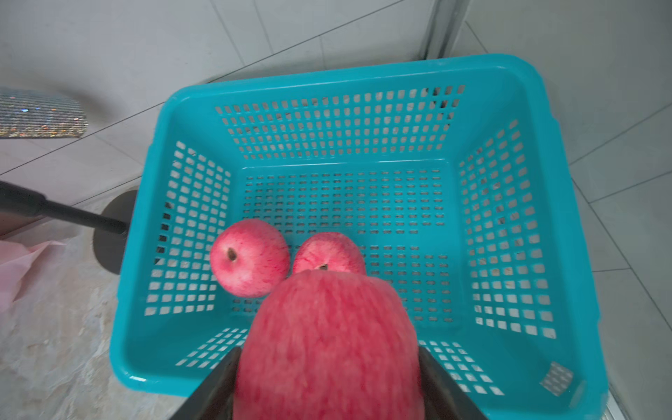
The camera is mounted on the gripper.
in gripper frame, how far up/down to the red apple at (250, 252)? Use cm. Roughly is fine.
Down by 4 centimeters.
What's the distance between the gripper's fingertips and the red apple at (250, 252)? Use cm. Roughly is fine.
About 15 centimeters.
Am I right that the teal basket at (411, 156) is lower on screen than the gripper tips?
No.
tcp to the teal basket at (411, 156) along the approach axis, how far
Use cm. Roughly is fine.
About 24 centimeters.
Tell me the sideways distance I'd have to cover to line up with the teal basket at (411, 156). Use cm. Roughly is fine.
Right by 10 centimeters.
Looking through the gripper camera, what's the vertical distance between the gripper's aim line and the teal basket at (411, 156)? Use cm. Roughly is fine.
Up by 2 centimeters.
